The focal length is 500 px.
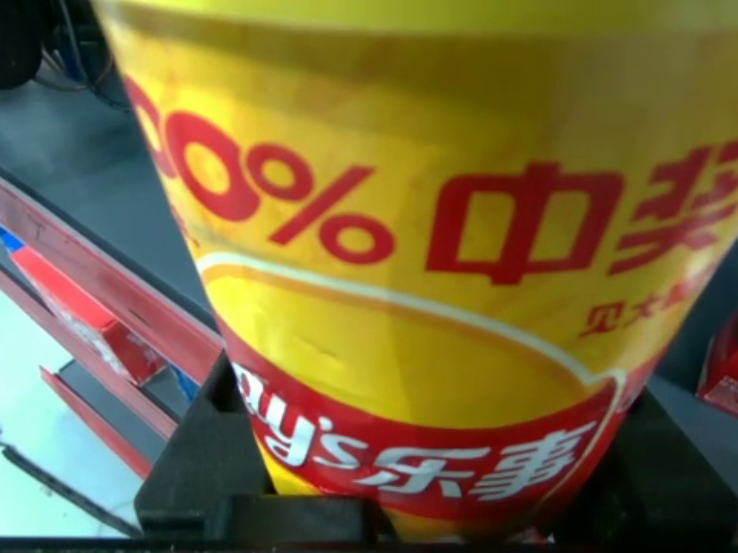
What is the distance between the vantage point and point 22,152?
40.9cm

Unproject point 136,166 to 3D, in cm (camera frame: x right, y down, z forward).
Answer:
(-18.1, -8.6, 39.0)

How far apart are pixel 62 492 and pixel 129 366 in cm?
58.1

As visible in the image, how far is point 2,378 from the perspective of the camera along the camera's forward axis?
1.193m

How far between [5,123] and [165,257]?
0.257m

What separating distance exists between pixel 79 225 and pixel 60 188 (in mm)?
56

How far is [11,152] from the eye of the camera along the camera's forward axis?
1.343 feet

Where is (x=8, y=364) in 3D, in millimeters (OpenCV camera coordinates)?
(-877, 216, 1215)

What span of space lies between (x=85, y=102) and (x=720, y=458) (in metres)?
0.544

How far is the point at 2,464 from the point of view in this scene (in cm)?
108.0

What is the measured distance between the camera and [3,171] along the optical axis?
39.4 centimetres

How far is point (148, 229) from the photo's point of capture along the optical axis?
1.116 feet

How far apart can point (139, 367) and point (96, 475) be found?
1.785 feet

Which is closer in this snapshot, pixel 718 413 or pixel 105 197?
pixel 718 413

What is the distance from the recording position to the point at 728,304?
278 millimetres

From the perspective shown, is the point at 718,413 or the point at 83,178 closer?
the point at 718,413

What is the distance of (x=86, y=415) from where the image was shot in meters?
1.064

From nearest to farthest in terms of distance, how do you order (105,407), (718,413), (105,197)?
(718,413)
(105,197)
(105,407)

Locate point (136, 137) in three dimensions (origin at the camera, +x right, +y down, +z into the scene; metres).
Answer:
(-0.194, -0.116, 0.417)

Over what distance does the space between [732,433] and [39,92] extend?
0.600 meters

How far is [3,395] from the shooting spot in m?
1.168

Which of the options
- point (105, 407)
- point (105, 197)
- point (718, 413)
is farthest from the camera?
point (105, 407)
